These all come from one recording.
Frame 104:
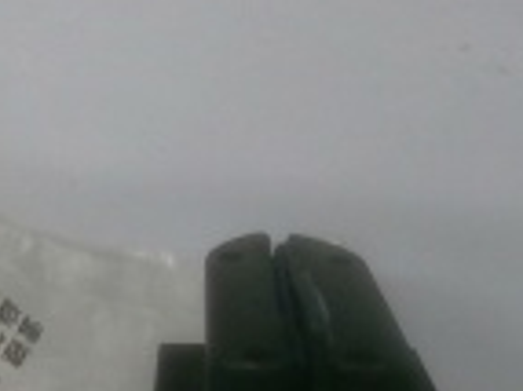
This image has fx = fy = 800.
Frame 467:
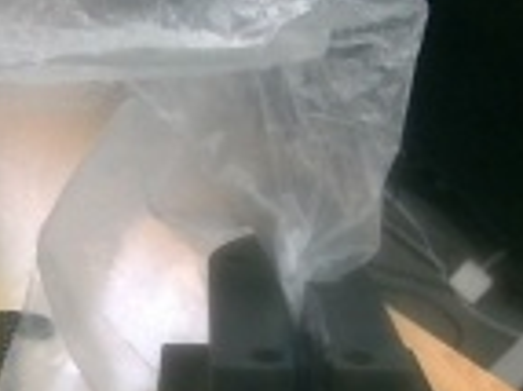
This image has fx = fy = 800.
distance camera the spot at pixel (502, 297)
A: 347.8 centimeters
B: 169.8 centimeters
B
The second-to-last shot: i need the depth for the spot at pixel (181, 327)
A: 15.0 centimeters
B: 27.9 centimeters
A
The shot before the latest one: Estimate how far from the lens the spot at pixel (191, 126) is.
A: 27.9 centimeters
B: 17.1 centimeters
B
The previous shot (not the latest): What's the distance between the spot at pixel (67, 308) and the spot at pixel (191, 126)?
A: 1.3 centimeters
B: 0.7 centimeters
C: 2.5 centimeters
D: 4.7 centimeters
D
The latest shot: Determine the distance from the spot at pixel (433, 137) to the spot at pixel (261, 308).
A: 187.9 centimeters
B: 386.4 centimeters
A
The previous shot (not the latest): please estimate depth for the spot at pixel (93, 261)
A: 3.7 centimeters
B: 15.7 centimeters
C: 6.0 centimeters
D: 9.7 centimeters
B
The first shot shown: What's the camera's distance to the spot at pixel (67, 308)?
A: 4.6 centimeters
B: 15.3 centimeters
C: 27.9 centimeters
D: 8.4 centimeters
B
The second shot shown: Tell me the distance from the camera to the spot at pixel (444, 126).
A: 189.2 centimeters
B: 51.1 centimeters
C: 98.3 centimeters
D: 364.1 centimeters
A
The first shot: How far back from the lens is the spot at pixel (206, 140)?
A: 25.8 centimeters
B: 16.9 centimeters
B
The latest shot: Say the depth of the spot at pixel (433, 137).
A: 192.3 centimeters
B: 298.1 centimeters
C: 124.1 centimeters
A
